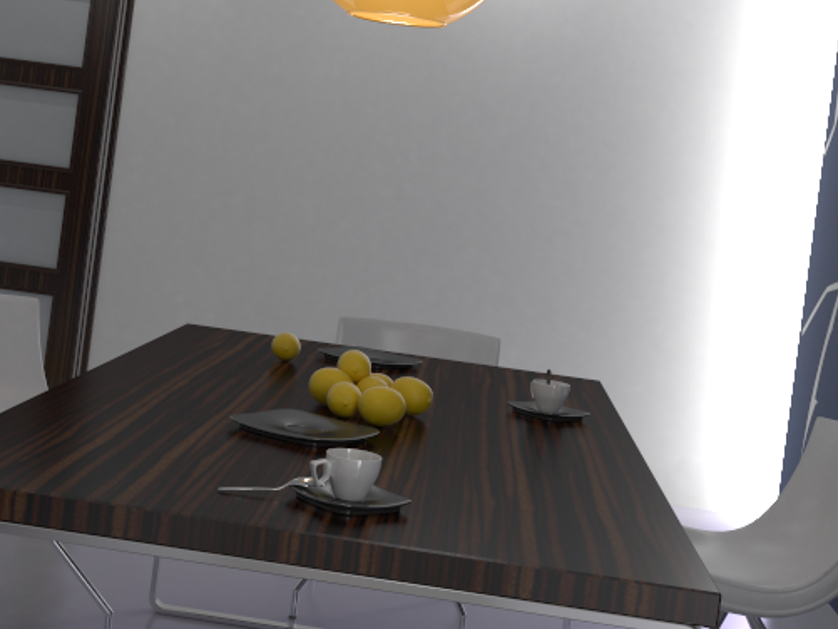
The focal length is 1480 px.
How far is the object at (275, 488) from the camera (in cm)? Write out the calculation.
Endpoints: (218, 492), (318, 481)
Real size ≈ 14.4 cm
Size in the image = √((318 - 218)² + (492 - 481)²) = 101 px
Distance = focal length · real size / size in the image = 1480 · 14.4 / 101 = 211.0 cm
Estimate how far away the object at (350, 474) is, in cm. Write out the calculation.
Endpoints: (310, 466), (381, 466)
Real size ≈ 10.2 cm
Size in the image = 381 - 310 = 71 px
Distance = focal length · real size / size in the image = 1480 · 10.2 / 71 = 212.6 cm
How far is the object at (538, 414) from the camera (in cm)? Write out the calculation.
Endpoints: (509, 406), (588, 417)
Real size ≈ 17.2 cm
Size in the image = √((588 - 509)² + (417 - 406)²) = 80 px
Distance = focal length · real size / size in the image = 1480 · 17.2 / 80 = 318.2 cm
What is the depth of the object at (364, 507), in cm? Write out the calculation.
Endpoints: (294, 497), (410, 502)
Real size ≈ 16.8 cm
Size in the image = √((410 - 294)² + (502 - 497)²) = 116 px
Distance = focal length · real size / size in the image = 1480 · 16.8 / 116 = 214.3 cm
